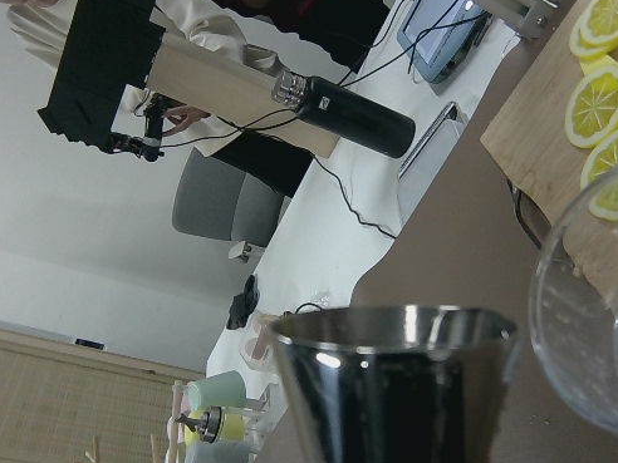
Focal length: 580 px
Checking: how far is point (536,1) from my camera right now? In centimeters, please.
roughly 48.7 centimeters

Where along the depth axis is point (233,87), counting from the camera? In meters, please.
roughly 1.145 meters

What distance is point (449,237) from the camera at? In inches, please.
roughly 21.4 inches

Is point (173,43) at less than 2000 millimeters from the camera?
yes

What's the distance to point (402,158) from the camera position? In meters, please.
roughly 0.929 meters

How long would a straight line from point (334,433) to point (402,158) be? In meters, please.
roughly 0.751 meters

